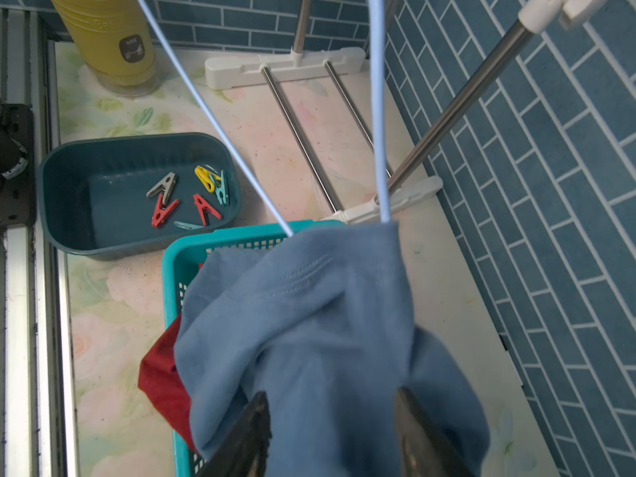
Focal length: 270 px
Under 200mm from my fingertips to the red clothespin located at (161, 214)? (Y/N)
N
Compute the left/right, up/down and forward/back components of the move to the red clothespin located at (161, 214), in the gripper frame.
269mm left; 61mm down; 344mm forward
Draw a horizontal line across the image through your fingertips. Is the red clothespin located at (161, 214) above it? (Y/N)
Y
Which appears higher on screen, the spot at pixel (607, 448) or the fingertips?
the fingertips
